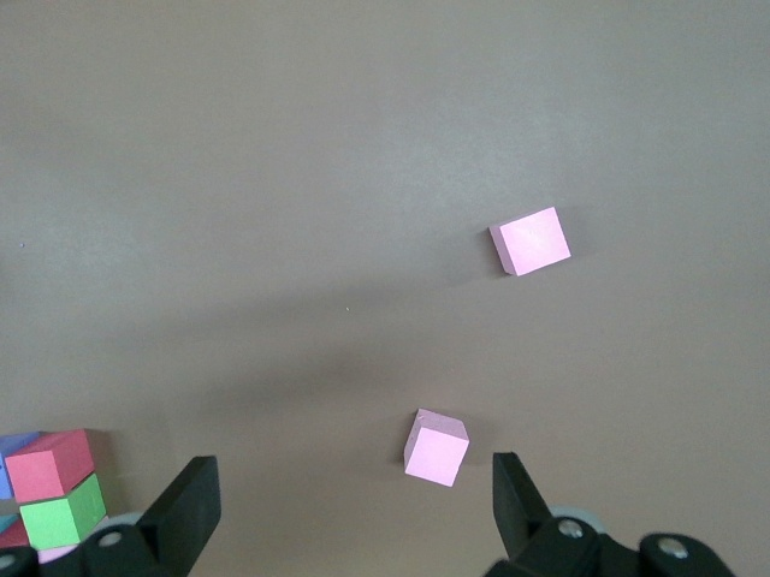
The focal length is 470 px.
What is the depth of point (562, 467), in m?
0.605
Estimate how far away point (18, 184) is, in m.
0.571
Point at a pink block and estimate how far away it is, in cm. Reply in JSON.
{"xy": [531, 243], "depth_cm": 50.8}
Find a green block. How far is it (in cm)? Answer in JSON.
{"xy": [60, 522], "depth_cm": 57.2}
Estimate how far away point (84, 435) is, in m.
0.613
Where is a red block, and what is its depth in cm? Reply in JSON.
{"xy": [46, 469], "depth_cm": 55.8}
